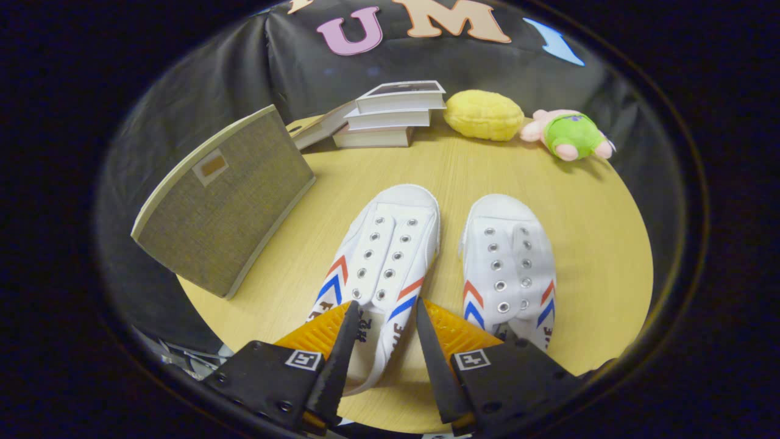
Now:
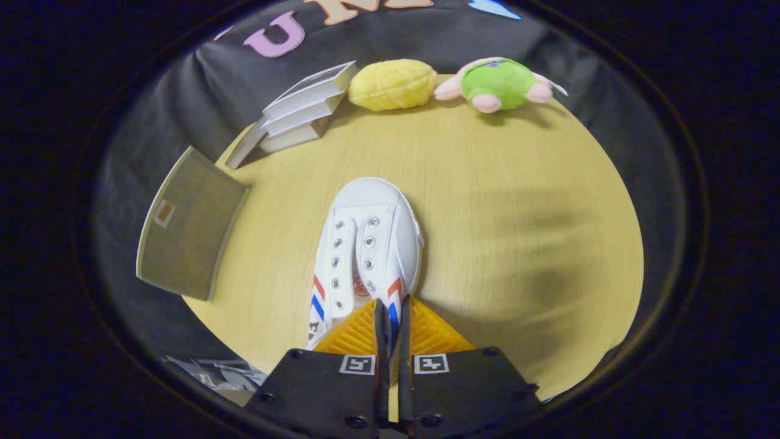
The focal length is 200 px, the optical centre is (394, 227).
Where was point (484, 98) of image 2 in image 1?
[568, 148]
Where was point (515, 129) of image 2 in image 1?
[579, 178]
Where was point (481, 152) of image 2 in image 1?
[562, 193]
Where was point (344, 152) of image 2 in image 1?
[443, 166]
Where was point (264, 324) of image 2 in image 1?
hidden
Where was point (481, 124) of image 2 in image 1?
[555, 168]
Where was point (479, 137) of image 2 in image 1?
[558, 180]
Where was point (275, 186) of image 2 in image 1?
[356, 182]
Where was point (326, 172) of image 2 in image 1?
[426, 180]
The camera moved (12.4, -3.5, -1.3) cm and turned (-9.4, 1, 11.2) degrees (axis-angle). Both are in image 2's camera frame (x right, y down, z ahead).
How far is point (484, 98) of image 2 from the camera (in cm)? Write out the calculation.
Same point in image 1: (568, 148)
Lens distortion: too large to triangulate
Depth ≈ 19.9 cm
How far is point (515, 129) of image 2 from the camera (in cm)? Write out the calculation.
Same point in image 1: (579, 178)
Lens distortion: too large to triangulate
Depth ≈ 22.9 cm
